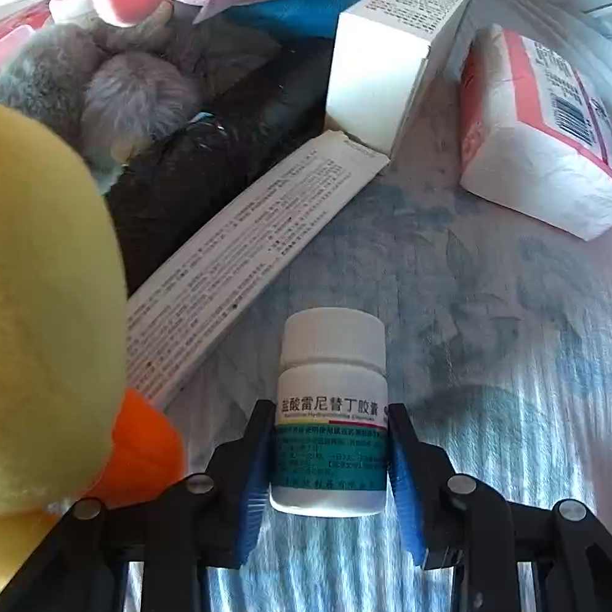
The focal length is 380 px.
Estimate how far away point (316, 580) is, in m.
0.115
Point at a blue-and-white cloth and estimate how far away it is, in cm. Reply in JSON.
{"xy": [482, 331], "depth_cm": 15.3}
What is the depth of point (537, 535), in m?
0.061
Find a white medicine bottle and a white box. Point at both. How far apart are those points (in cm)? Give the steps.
White medicine bottle: pixel (330, 393), depth ≈ 10.4 cm
White box: pixel (395, 54), depth ≈ 11.5 cm
Difference in the image plane ≈ 12.2 cm
Depth difference = 11.5 - 10.4 = 1.1 cm
Distance = √(difference in the image plane² + depth difference²) = √(12.2² + 1.1²) = 12.2 cm
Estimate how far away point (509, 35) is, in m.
0.157
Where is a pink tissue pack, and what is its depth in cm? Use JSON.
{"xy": [542, 134], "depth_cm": 12.8}
